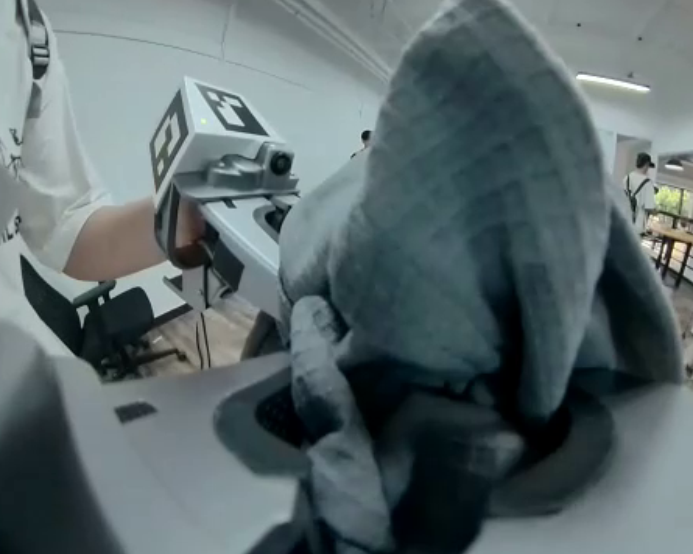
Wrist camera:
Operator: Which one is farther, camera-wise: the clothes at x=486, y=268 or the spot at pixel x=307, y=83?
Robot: The spot at pixel x=307, y=83.
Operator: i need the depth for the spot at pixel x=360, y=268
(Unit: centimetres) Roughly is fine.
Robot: 7 cm.
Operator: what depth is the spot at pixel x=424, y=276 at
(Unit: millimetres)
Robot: 62 mm.
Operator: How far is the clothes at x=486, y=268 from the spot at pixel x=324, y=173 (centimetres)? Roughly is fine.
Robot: 360 cm.
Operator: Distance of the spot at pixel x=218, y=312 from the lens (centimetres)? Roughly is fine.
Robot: 222 cm.
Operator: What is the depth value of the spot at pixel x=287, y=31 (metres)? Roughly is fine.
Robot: 1.89 m.
